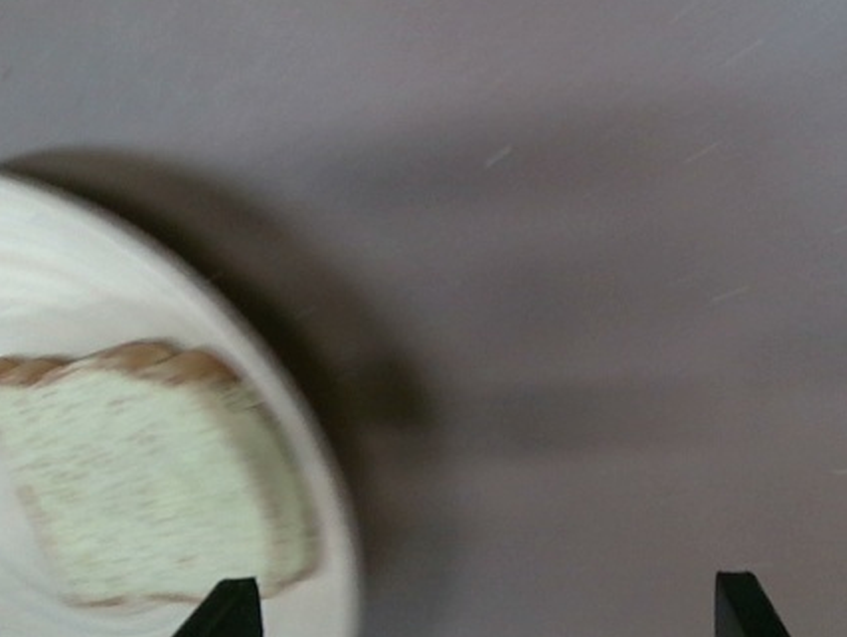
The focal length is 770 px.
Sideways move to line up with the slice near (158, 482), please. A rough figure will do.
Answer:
14 centimeters left
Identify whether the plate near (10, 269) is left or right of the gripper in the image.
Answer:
left
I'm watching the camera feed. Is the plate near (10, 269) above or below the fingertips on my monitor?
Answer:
above
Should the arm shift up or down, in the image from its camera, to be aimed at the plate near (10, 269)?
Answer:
up
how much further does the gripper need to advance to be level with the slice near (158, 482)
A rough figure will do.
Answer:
roughly 14 centimeters
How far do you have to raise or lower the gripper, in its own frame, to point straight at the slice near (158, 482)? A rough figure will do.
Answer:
3 centimeters down
